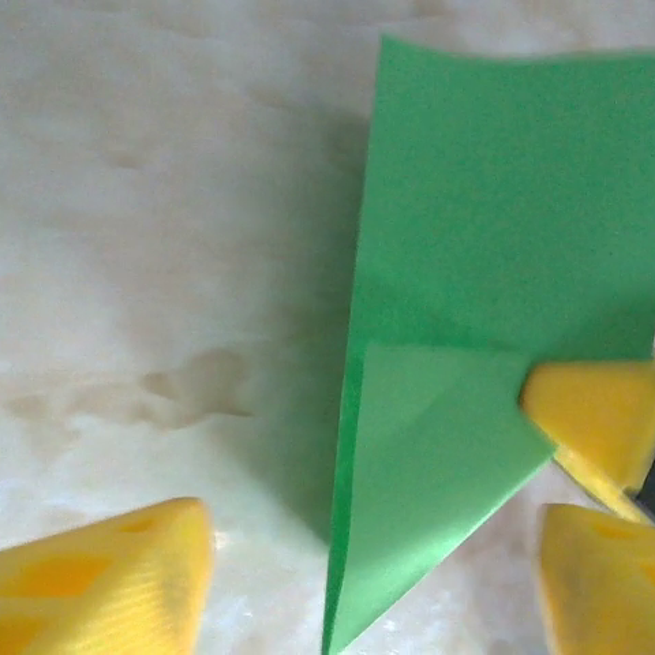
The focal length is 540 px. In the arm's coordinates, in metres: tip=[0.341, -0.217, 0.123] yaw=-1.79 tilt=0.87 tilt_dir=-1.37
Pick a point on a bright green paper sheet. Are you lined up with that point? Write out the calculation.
Bright green paper sheet: at (519, 221)
Where the gripper would land if lowered straight down: (117, 407)
Error right in the picture ~ 0.090 m
Error up in the picture ~ 0.058 m
Picture right, in the arm's axes = (cos(yaw), sin(yaw)) = (cos(-1.79), sin(-1.79)) = (-0.217, -0.976)
Picture up, in the arm's axes = (-sin(yaw), cos(yaw)) = (0.976, -0.217)
Move = error right * picture right + error up * picture up = 0.090 * (-0.217, -0.976) + 0.058 * (0.976, -0.217) = (0.037, -0.100) m
New position = tip + move = (0.341, -0.217) + (0.037, -0.100) = (0.378, -0.317) m
Distance to move = sqrt(0.037**2 + (-0.100)**2) = 0.107 m
Lined up (within 0.02 m)? 0.107 >= 0.02, so no
